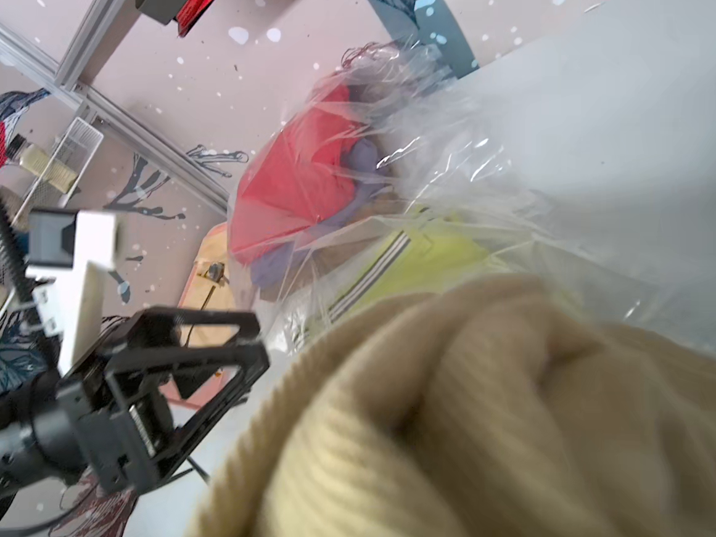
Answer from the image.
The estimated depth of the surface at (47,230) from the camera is 7.9 in.
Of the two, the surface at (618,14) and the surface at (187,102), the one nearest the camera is the surface at (618,14).
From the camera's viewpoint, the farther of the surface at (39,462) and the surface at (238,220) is the surface at (238,220).
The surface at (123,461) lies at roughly 7.9 in from the camera.
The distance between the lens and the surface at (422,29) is 24.7 in.
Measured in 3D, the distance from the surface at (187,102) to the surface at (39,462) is 28.7 in.
